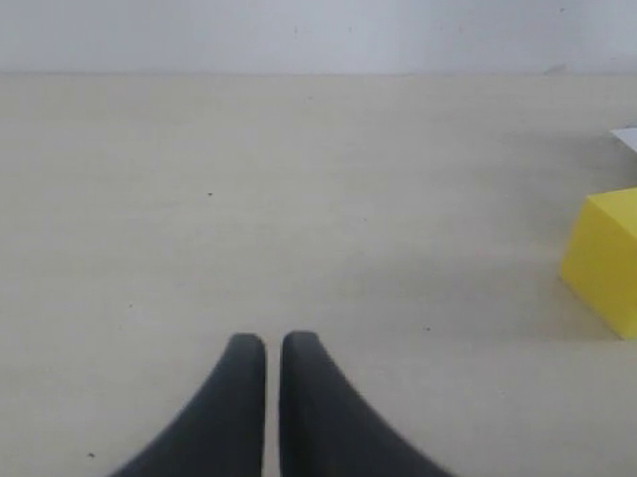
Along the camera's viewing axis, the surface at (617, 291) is 39.2 cm out.
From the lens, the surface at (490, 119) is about 62.3 cm away.
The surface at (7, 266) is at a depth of 40.8 cm.
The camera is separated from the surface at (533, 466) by 32.2 cm.
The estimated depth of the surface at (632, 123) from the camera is 63.3 cm.
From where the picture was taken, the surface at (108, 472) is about 30.0 cm away.
